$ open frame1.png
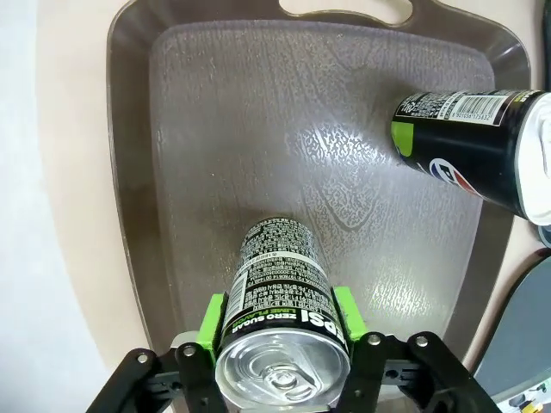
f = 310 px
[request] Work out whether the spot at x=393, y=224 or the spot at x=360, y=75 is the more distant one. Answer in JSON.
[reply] {"value": "spot at x=393, y=224"}
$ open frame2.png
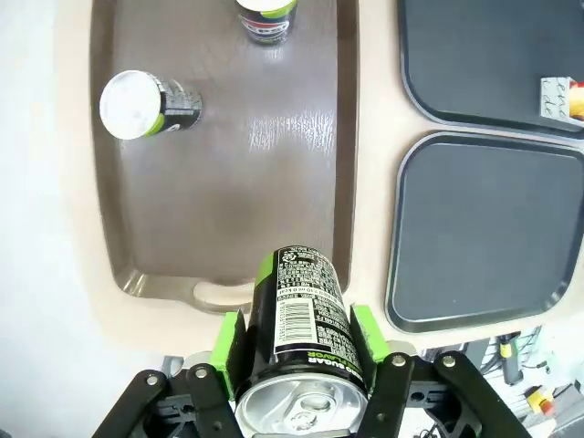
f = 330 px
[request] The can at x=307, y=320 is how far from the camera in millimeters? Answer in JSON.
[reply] {"value_mm": 114}
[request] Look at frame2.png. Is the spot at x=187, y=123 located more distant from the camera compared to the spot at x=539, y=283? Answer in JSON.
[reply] {"value": false}
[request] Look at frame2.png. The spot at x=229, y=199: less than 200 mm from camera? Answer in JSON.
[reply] {"value": false}
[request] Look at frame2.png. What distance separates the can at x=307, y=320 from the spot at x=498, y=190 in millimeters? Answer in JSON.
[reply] {"value_mm": 363}
